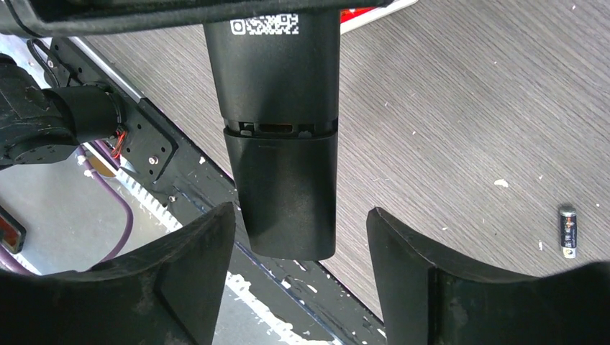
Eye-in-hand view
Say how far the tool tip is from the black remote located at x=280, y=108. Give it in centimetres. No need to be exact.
7 cm, roughly.
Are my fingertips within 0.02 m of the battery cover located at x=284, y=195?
nope
